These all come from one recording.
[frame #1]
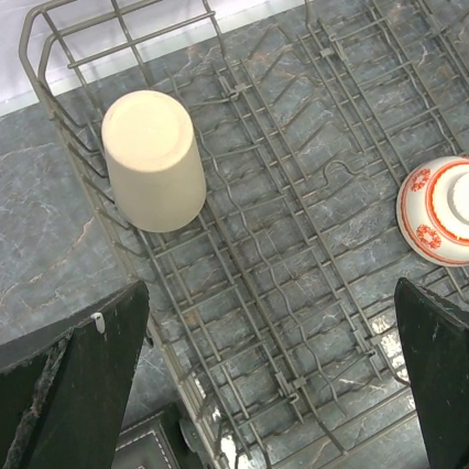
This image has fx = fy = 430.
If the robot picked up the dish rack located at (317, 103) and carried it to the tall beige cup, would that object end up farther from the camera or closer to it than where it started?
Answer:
Closer
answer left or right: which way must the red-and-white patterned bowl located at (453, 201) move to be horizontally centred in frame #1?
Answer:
Left
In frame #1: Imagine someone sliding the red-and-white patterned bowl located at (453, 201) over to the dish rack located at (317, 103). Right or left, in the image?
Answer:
Left
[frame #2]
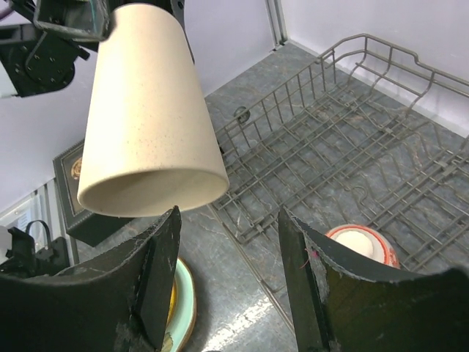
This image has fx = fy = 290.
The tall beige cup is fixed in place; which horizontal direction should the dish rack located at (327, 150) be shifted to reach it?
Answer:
Left
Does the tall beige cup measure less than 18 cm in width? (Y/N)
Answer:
Y
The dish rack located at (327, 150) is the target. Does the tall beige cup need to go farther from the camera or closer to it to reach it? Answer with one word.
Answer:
Farther
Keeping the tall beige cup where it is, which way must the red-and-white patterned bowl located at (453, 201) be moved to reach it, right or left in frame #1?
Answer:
Left
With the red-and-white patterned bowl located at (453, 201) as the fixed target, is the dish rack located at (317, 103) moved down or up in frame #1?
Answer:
Down
